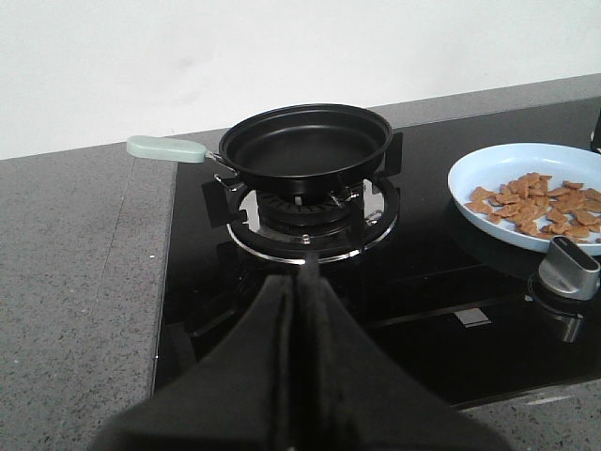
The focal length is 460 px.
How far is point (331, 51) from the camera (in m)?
0.673
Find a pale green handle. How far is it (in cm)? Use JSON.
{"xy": [170, 149], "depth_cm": 38.0}
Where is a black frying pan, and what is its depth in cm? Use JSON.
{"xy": [305, 149], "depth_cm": 48.4}
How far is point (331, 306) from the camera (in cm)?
9.7
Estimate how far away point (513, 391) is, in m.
0.295
